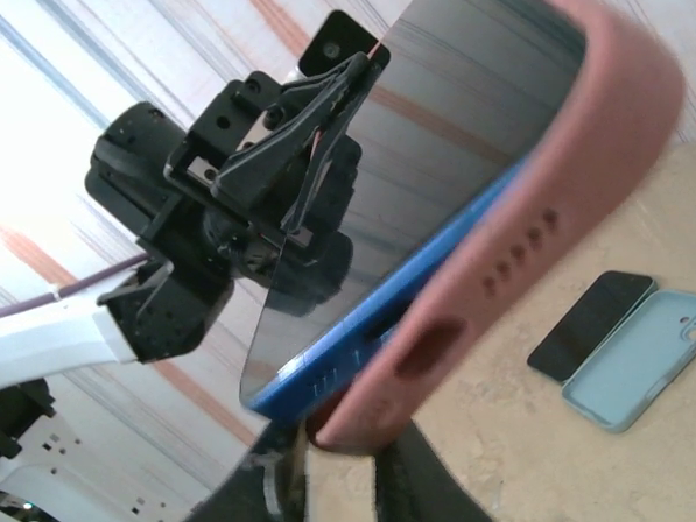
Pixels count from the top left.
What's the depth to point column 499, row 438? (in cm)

Close to 47.6 cm.

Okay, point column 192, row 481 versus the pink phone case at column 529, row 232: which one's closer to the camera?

The pink phone case at column 529, row 232 is the nearer one.

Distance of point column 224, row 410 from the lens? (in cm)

Depth: 79.8 cm.

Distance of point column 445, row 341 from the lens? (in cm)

6.2 cm or so.

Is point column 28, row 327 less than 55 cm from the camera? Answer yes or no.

yes

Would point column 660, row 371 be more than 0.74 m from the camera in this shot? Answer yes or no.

no

